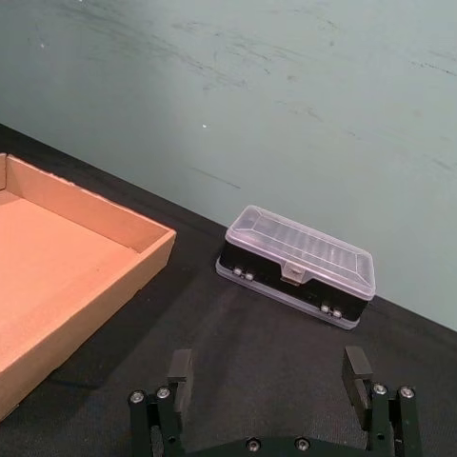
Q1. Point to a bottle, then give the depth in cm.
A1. I can't tell, because I don't see any bottle.

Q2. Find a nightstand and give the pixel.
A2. I don't see any nightstand in this image.

